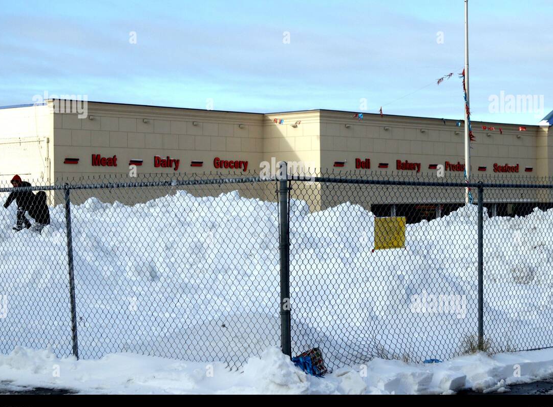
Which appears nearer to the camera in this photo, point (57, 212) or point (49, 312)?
point (49, 312)

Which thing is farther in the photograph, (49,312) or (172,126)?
(172,126)

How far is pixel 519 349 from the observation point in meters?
9.37

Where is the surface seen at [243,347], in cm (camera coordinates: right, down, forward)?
(-34, 147, 818)

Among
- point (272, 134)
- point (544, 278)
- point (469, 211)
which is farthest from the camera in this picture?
point (272, 134)

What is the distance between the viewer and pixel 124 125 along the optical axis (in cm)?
3368

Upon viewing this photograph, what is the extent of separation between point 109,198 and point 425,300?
23.1m

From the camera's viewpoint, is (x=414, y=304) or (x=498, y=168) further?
(x=498, y=168)

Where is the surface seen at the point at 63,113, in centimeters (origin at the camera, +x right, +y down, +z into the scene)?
(-839, -355, 3152)

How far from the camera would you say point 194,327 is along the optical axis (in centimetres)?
898

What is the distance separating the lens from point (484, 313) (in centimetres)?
1092

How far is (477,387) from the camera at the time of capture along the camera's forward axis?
7720 mm

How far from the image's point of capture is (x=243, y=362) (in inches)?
314

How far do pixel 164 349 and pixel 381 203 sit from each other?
2960 cm

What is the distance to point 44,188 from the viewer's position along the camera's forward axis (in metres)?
9.06

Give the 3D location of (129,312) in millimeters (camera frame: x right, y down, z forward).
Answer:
(-2062, 1529, 11248)

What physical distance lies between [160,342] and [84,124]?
976 inches

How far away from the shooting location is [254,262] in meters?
14.2

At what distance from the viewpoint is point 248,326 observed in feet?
27.7

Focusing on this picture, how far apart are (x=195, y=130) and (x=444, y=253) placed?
22.4 meters

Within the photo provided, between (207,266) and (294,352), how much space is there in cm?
617
